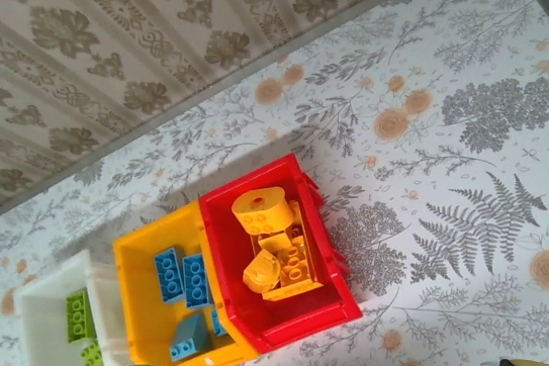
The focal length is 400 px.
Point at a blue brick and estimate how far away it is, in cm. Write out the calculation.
Position in the image: (192, 339)
Edge pixels: (172, 342), (207, 330)
Span in pixels = √((207 − 172)² + (342 − 330)²) = 37 px
Physical span ≈ 4.1 cm
Depth = focal length × physical span ÷ span in pixels = 400 × 4.1 ÷ 37 = 44.3 cm
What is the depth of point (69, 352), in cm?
50.6
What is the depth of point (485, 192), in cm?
42.4
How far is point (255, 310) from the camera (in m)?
0.42
